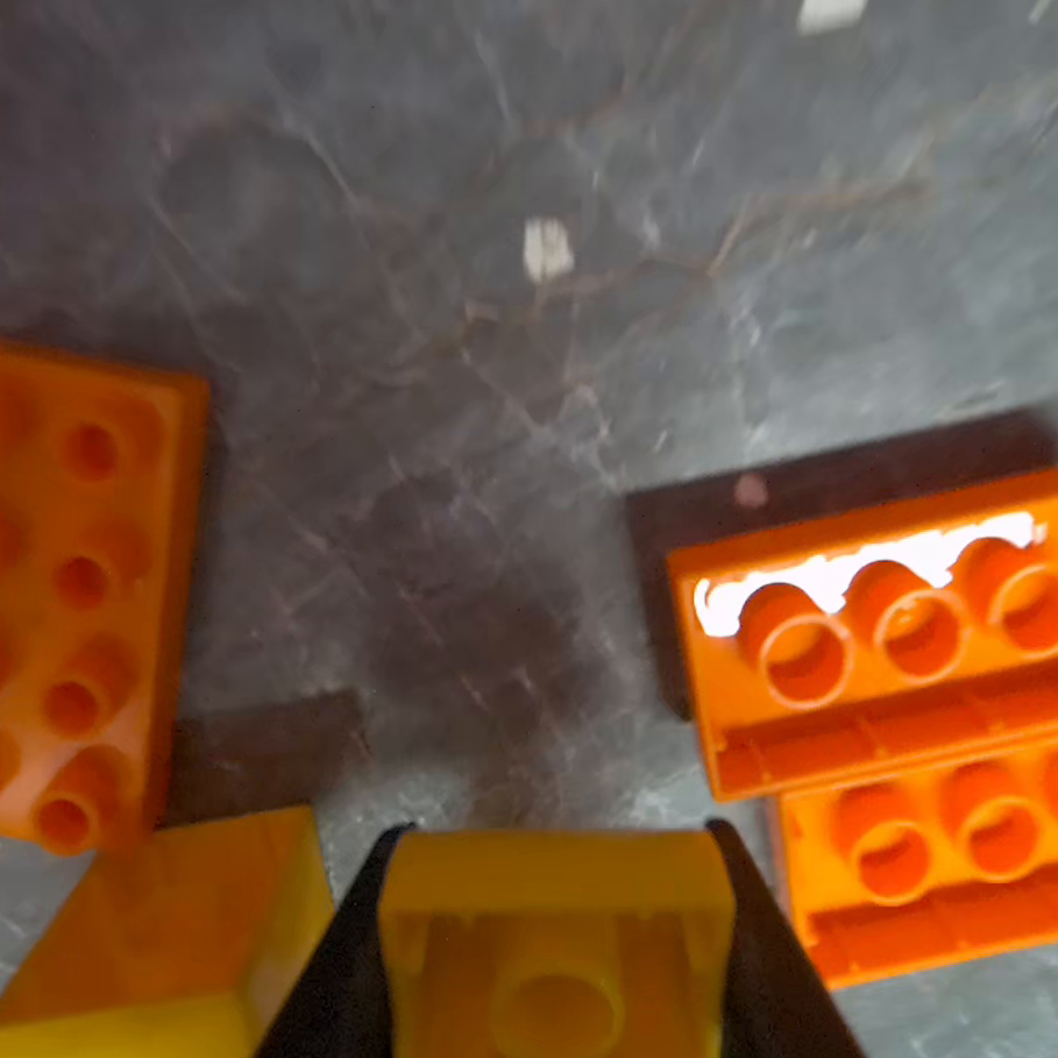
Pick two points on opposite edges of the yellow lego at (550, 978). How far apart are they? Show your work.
True size ≈ 3.1 cm
Edges: (388, 978), (724, 978)
Apparent size = 724 - 388 = 336 px
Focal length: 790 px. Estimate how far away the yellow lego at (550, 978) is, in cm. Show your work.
Distance = focal length × true size / apparent size = 790 × 3.1 / 336 = 7.3 cm
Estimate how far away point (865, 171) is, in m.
0.107
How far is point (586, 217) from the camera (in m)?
0.106
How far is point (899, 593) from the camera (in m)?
0.105
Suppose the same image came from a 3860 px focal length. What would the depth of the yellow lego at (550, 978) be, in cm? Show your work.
Distance = focal length × true size / apparent size = 3860 × 3.1 / 336 = 35.6 cm
